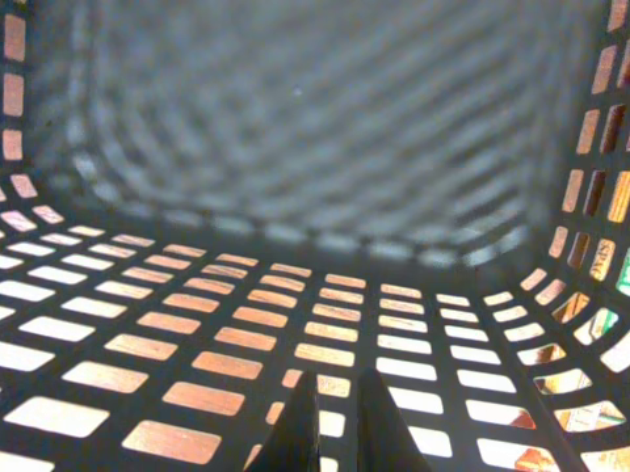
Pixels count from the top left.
[request] Could you tell me how far apart the surface at (217,316) and the surface at (566,190) really are?
[reply] The surface at (566,190) lies at a distance from the surface at (217,316) of about 8.9 inches.
[request] Work out how far the surface at (439,199) is from the camera's viewpoint.
[reply] From where the picture was taken, the surface at (439,199) is about 11.1 inches away.
[request] Does the surface at (315,49) appear closer to the camera than the surface at (286,327) in this picture? Yes or no?
[reply] No.
[request] Is the surface at (294,345) further away from the camera than the surface at (566,190)? Yes or no?
[reply] No.
[request] I'd like the distance from the camera to the surface at (217,316).
[reply] Seen from the camera, the surface at (217,316) lies at a depth of 8.8 inches.
